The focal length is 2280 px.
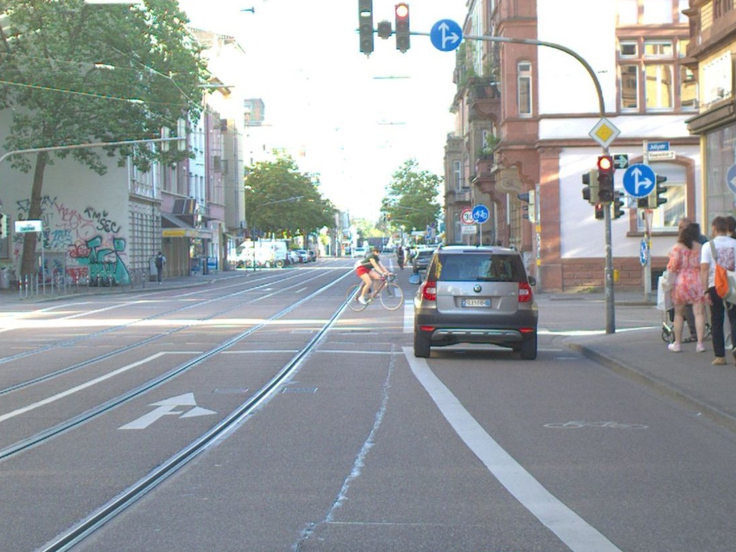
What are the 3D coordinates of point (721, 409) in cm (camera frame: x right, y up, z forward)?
(329, -123, 2129)

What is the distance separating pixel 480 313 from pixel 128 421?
39.4 feet

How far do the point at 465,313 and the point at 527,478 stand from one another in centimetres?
1686

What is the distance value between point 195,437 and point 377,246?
1494 inches

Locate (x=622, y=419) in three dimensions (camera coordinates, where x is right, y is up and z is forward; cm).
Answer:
(225, -126, 2029)

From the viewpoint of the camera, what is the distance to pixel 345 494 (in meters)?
15.1

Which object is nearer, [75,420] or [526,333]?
[75,420]

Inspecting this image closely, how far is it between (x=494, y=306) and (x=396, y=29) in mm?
9105

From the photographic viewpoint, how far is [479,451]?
17586 millimetres

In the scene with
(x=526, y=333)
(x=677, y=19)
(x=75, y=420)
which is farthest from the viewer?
(x=677, y=19)

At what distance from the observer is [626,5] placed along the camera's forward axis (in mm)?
72933

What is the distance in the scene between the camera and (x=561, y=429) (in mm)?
19521

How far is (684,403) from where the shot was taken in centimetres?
2227

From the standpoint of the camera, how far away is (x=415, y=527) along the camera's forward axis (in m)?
13.3

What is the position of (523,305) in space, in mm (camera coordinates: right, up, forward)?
(2220, -423, 32593)

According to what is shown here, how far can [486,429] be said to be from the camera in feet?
64.1

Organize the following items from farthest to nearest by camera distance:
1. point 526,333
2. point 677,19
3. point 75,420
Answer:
point 677,19
point 526,333
point 75,420

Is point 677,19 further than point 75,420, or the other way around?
point 677,19

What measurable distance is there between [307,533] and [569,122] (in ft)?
199

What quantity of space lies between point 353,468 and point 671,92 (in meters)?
57.9

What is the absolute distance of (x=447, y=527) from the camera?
13307mm

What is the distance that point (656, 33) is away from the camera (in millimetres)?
73201
